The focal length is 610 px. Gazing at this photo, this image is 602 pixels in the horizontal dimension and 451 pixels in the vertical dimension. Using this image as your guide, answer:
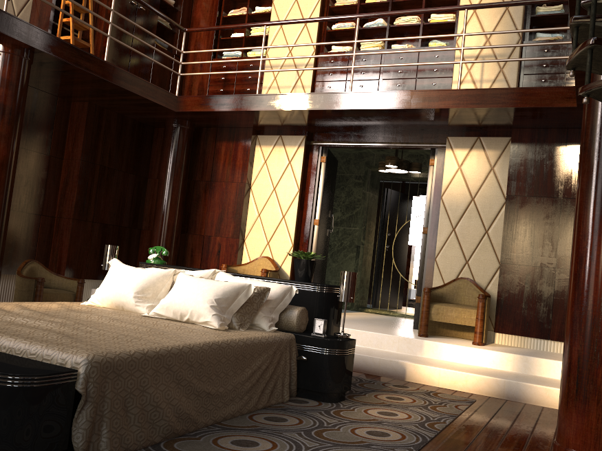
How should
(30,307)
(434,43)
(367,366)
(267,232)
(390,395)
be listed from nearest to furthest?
(30,307) < (390,395) < (367,366) < (434,43) < (267,232)

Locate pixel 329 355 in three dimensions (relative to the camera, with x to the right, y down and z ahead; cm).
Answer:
(16, 74, 346)

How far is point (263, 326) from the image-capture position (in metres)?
3.44

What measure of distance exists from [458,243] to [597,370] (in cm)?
301

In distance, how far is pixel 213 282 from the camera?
11.0ft

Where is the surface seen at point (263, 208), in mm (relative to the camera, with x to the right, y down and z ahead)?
(-401, -182, 6587)

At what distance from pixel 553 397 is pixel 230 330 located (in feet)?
7.60

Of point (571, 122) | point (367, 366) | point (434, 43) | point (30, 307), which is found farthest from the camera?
point (434, 43)

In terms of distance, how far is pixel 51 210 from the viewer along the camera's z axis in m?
6.27

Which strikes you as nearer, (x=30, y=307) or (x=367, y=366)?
(x=30, y=307)

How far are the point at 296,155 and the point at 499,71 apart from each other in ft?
7.13

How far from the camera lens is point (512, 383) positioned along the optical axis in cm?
420

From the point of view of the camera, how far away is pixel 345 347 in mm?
3501

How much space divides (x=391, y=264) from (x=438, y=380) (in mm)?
3535

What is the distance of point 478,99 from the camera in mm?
4981

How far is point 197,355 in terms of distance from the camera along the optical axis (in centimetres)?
261

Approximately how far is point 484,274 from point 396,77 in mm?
2163

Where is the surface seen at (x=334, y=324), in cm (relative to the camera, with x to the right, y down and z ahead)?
(21, 62, 385)

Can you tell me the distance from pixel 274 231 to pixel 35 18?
3114 mm

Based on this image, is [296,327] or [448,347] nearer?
[296,327]

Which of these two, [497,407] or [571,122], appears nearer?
[497,407]

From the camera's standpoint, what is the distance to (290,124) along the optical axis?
247 inches

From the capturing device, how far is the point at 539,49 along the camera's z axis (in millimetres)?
5592
